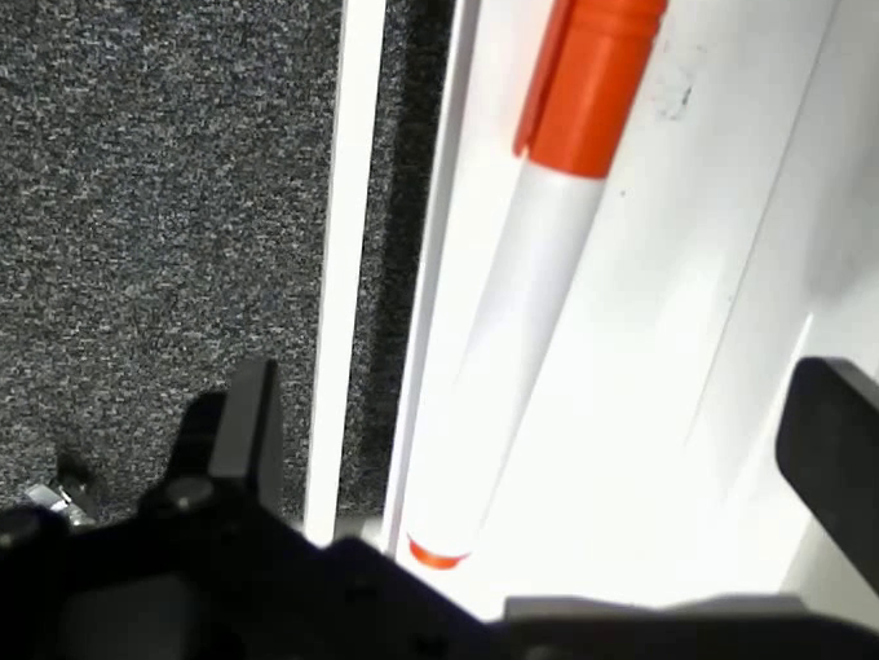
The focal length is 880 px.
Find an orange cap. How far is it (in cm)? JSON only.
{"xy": [561, 102], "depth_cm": 15.5}
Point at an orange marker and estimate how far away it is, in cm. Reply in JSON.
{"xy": [601, 40], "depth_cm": 14.9}
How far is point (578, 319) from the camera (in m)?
0.191
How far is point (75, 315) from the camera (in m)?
0.856
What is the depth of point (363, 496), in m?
1.009
